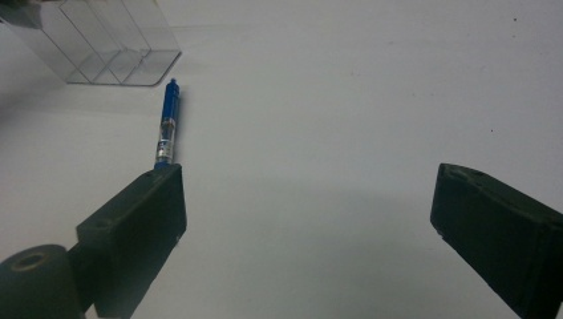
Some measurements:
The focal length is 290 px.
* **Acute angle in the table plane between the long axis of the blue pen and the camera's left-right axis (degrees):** 83
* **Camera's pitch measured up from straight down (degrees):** 38
